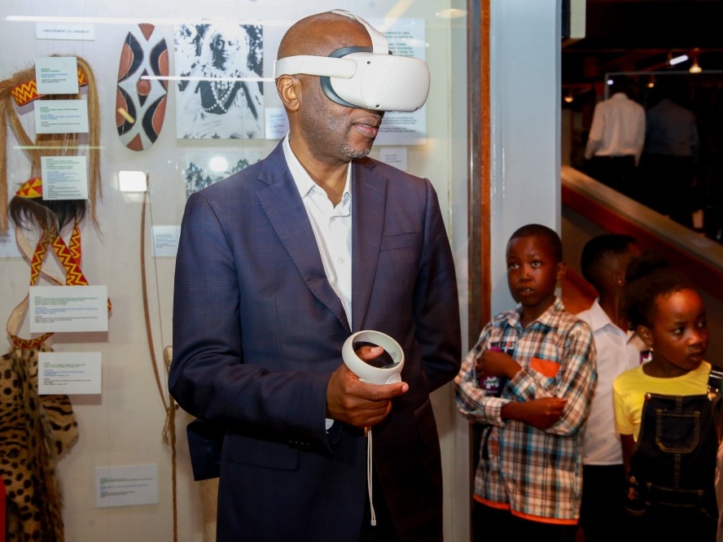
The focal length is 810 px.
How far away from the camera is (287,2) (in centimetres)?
300

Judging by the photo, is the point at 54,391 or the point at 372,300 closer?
the point at 372,300

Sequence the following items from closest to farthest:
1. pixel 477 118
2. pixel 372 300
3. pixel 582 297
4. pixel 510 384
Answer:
pixel 372 300
pixel 510 384
pixel 477 118
pixel 582 297

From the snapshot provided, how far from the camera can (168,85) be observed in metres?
2.97

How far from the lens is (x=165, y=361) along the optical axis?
9.95ft

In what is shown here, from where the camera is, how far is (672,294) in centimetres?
264

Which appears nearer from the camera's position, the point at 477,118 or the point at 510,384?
the point at 510,384

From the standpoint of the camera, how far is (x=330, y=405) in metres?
1.55

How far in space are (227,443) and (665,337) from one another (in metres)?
1.55

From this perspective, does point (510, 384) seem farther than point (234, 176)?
Yes

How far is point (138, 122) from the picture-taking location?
2.96 meters

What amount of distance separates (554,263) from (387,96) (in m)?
1.23

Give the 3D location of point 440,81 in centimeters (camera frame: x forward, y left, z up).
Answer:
(313, -31, 73)

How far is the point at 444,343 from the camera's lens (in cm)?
196

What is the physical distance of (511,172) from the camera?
309 cm

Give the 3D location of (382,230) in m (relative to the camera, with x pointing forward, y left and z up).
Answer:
(1.81, -0.05, 0.09)

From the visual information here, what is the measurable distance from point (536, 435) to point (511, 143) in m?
1.13

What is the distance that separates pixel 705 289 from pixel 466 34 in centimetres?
318

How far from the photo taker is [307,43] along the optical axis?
1.76m

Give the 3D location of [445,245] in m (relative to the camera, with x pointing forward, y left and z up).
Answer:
(1.98, -0.21, 0.06)

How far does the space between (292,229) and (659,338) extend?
4.86 feet

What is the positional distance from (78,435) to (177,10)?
161 cm

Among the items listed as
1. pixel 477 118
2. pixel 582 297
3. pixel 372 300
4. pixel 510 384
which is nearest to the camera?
pixel 372 300
